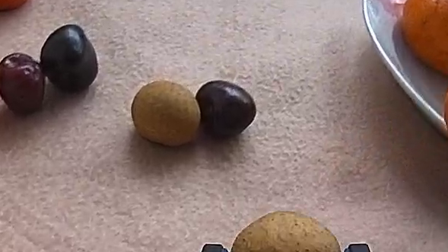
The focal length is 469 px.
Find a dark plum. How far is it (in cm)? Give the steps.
Position in the image: (225, 108)
Edge pixels: (222, 80), (232, 137)
Apparent size = √((232 - 222)² + (137 - 80)²) = 58 px
Actual size ≈ 2.3 cm
Distance = focal length · actual size / apparent size = 469 · 2.3 / 58 = 18.6 cm
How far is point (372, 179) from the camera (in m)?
0.205
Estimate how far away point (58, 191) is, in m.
0.153
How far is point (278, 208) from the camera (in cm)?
17.9
